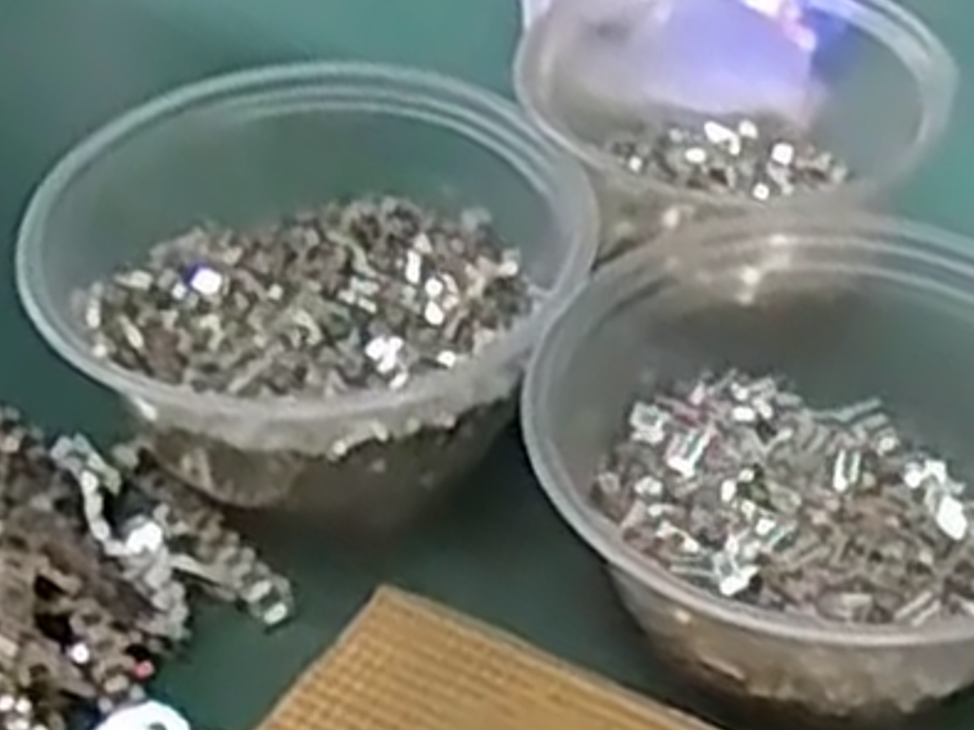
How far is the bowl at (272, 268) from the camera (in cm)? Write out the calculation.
Edges: (15, 254), (598, 254)
Physical span ≈ 14.7 cm
Apparent span = 598 - 15 = 583 px
Focal length ≈ 1950 px
Depth = focal length * physical span / apparent span = 1950 * 14.7 / 583 = 49.2 cm
